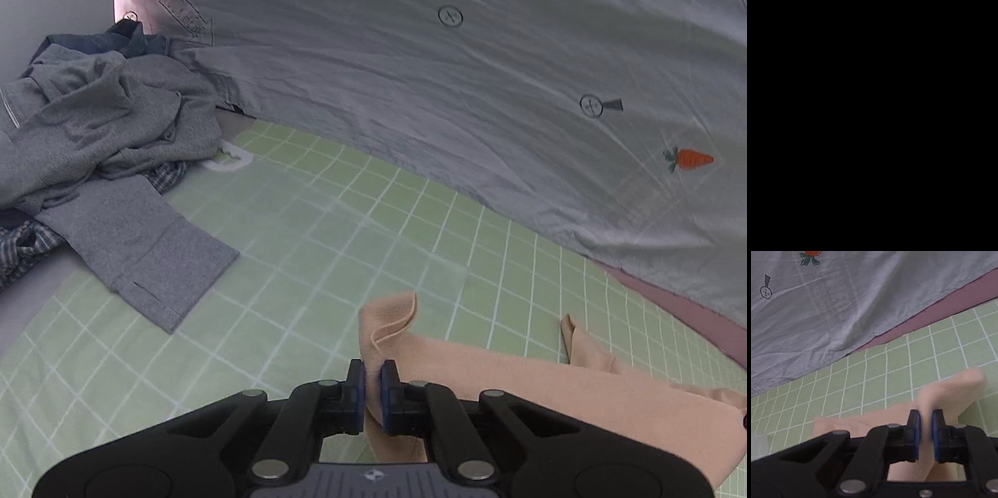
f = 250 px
Prompt: Which is closer to the camera if you compare the spot at pixel x=813, y=358 and the spot at pixel x=994, y=361? Return JSON.
Response: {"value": "spot at pixel x=994, y=361"}

Prompt: is the spot at pixel x=987, y=332 behind the spot at pixel x=866, y=276 depth-wise
Return JSON.
Response: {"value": false}

Prompt: Is the spot at pixel x=906, y=449 at less than 5.9 centimeters from the camera? Return JSON.
Response: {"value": false}

Prompt: From this vantage point, how far off is the spot at pixel x=961, y=311, in cm? Return JSON.
Response: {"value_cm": 37.2}

Prompt: What's the depth of the spot at pixel x=778, y=263 in this frame, in cm? Return JSON.
Response: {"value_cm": 35.7}

